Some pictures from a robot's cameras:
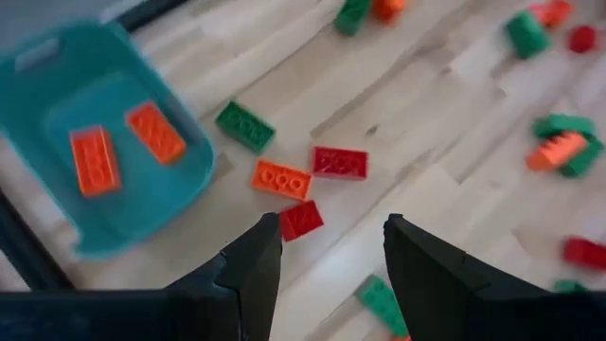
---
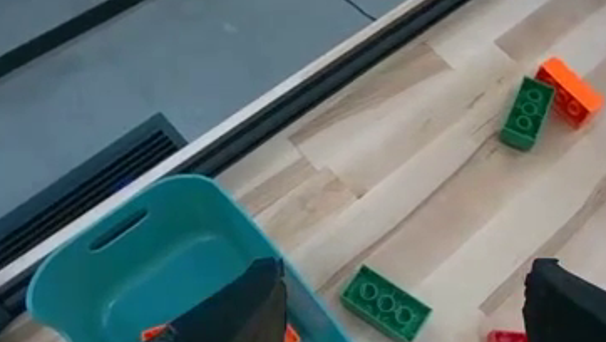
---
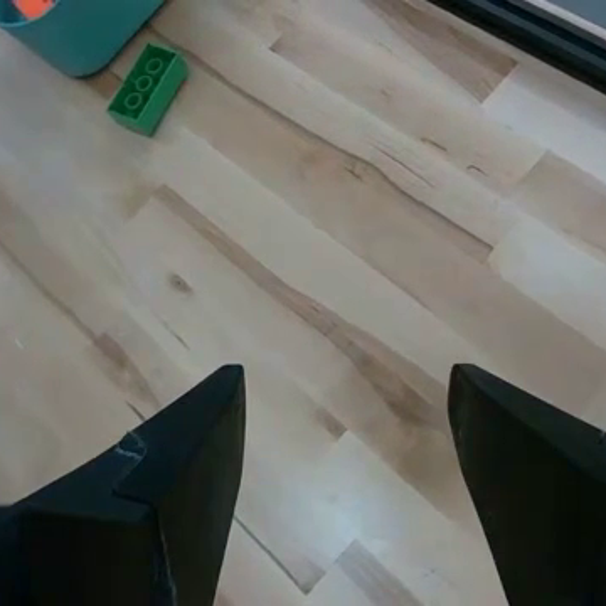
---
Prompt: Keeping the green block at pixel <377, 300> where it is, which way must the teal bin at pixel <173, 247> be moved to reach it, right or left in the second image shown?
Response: right

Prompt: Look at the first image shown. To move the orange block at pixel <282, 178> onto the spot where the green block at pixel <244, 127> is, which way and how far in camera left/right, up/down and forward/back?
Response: left: 4.4 cm, up: 5.8 cm and forward: 0.6 cm

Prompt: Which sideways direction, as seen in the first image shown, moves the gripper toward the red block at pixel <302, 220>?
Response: left

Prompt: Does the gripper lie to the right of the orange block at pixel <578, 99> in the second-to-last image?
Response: no

